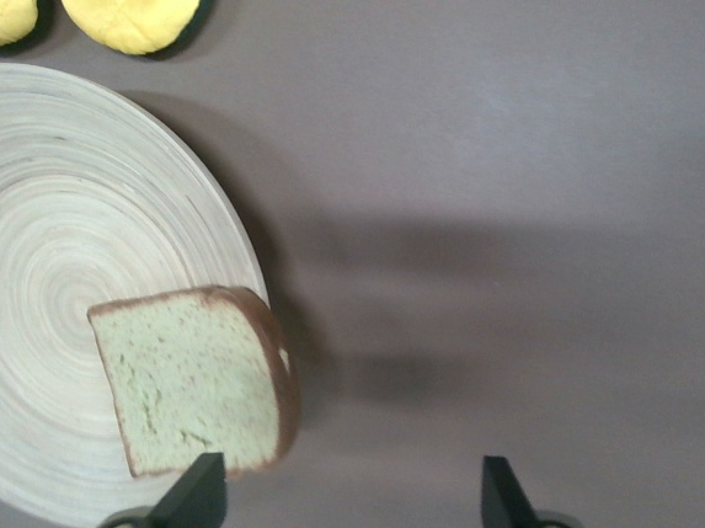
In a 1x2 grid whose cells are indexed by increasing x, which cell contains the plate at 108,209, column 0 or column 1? column 0
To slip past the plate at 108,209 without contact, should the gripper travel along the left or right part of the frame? right
